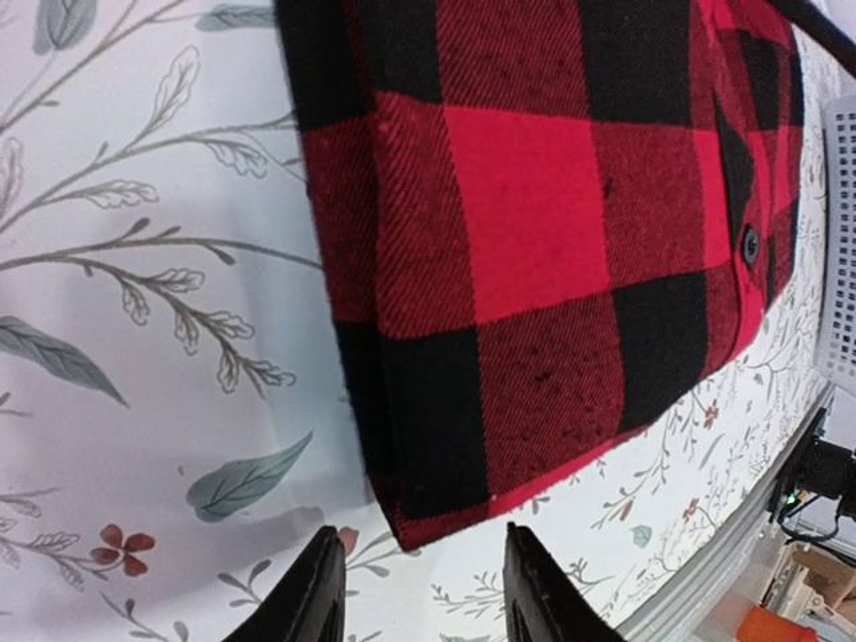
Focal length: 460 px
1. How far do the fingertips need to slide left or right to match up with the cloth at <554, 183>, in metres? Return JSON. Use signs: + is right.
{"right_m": 0.026}
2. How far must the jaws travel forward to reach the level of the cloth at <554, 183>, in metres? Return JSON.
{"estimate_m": 0.027}
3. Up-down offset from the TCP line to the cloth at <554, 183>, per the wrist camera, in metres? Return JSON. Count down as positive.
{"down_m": -0.074}
